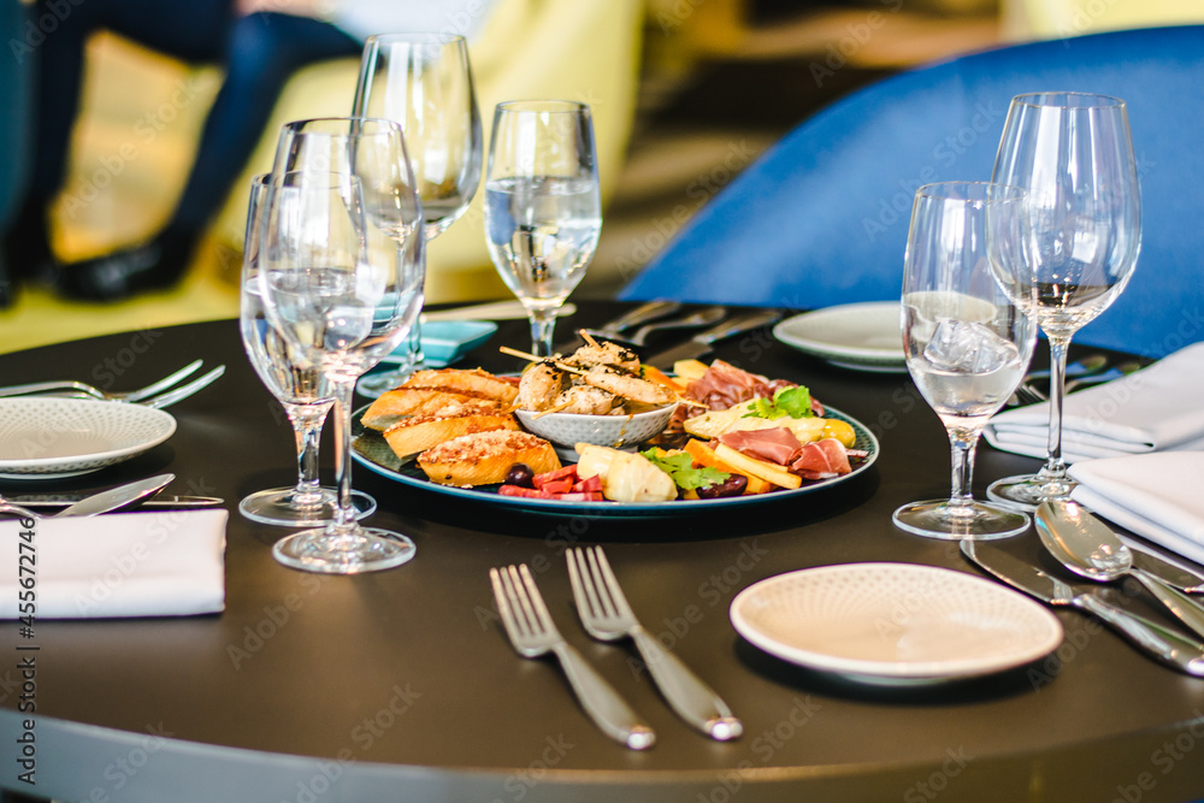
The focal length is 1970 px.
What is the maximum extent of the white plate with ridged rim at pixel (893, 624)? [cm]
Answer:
15.3 cm
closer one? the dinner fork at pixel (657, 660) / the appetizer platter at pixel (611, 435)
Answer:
the dinner fork
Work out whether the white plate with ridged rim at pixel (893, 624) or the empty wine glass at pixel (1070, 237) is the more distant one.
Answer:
the empty wine glass
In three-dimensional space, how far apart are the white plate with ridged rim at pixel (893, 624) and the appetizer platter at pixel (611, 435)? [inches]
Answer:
10.1 in
